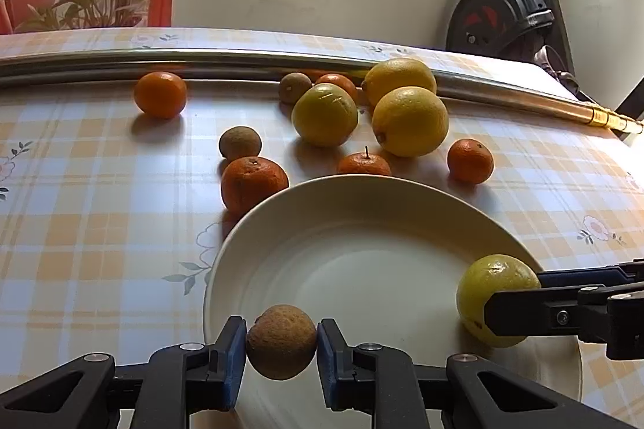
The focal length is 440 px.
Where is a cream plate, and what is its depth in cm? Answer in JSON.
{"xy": [348, 195], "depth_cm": 25.4}
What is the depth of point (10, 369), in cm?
16.7
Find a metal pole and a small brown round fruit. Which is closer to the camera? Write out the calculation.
Metal pole: at (55, 65), depth ≈ 32.3 cm
Small brown round fruit: at (281, 341), depth ≈ 13.7 cm
Comparison: 13.7 < 32.3
Answer: small brown round fruit
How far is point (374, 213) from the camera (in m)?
0.26
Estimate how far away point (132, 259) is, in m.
0.22
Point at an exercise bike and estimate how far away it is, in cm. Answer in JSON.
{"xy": [514, 7], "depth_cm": 104.7}
